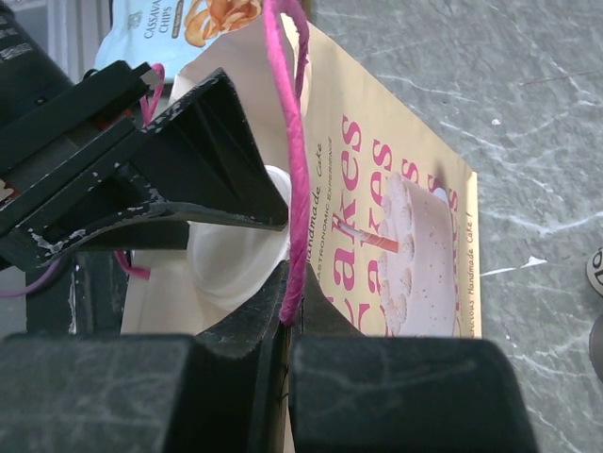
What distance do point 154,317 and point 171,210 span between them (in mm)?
123

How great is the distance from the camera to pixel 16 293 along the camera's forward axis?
423 mm

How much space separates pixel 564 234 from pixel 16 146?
49.2cm

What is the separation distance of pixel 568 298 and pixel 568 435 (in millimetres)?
136

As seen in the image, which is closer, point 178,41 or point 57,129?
point 57,129

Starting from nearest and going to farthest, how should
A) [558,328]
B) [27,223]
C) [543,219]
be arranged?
[27,223] → [558,328] → [543,219]

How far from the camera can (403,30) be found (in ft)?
1.650

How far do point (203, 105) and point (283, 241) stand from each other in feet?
0.258

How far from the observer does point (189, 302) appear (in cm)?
23.9

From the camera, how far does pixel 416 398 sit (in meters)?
0.030

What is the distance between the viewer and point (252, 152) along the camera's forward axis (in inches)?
6.84

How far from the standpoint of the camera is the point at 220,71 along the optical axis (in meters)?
0.150

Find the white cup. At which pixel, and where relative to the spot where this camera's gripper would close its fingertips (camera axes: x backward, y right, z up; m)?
[236,264], offset (-0.057, -0.035, -0.004)

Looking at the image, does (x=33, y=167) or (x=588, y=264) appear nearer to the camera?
(x=33, y=167)

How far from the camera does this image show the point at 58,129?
0.397 ft

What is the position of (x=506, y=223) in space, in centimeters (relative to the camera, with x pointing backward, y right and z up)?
(-42.6, 22.9, 0.2)

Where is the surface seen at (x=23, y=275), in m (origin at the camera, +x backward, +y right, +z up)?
(-0.428, -0.334, -0.059)

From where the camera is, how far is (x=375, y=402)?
3.0 centimetres

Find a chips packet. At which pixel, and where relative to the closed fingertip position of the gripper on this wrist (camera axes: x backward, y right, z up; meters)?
[189,24], offset (-0.332, -0.150, 0.281)
